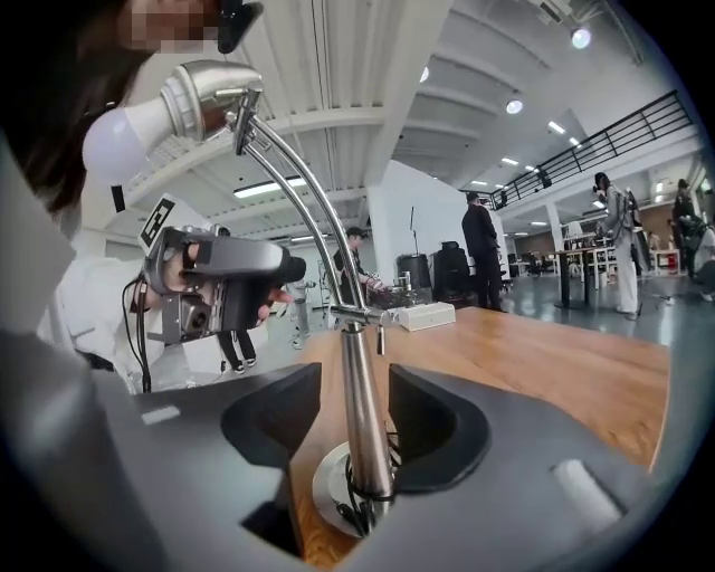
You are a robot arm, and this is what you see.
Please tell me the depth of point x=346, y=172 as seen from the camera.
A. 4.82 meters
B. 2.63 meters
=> B
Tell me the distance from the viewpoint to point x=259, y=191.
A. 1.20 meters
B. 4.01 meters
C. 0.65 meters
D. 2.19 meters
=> D
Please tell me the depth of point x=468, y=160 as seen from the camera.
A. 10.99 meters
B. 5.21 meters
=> B
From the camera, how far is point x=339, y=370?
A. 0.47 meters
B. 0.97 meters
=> A
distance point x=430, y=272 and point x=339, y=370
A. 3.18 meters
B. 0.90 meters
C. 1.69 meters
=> A
